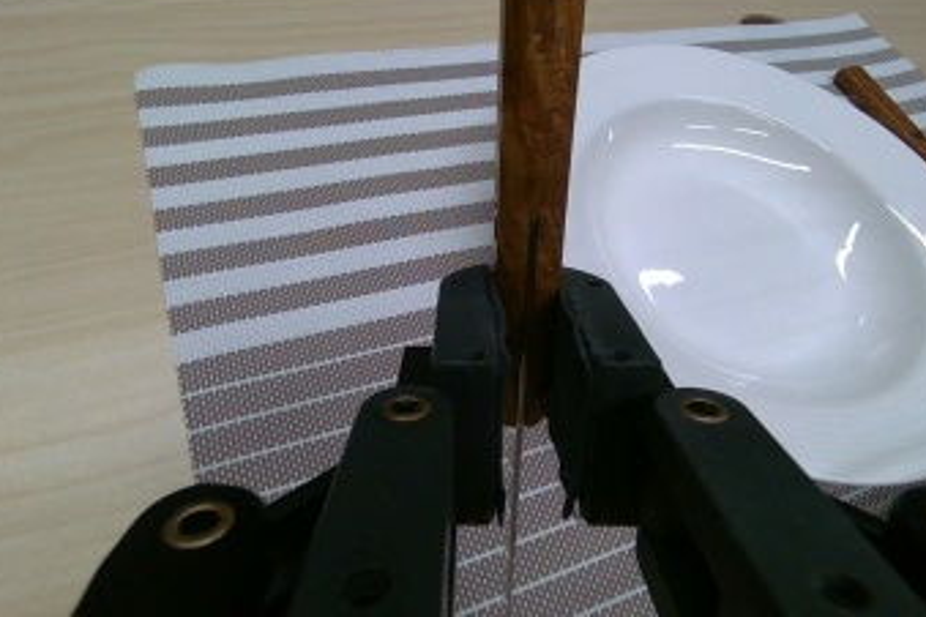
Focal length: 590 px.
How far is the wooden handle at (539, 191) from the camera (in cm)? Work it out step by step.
True size ≈ 1.0 cm
Opposite edges: (497, 190), (565, 192)
Size in the image = √((565 − 497)² + (192 − 190)²) = 68 px
Distance = focal length × true size ÷ size in the image = 590 × 1.0 ÷ 68 = 8.7 cm
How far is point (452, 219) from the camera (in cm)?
24.9
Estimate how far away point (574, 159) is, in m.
0.24
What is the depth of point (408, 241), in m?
0.24
